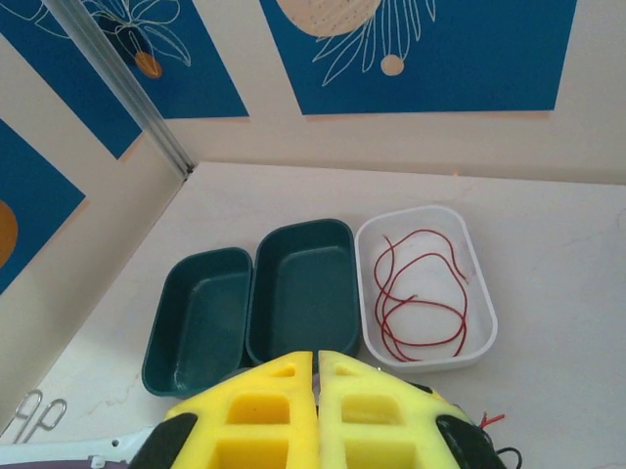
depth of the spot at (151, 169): 934 mm
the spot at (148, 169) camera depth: 925 mm
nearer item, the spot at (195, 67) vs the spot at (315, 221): the spot at (315, 221)
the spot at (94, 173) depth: 806 mm
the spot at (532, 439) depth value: 430 mm
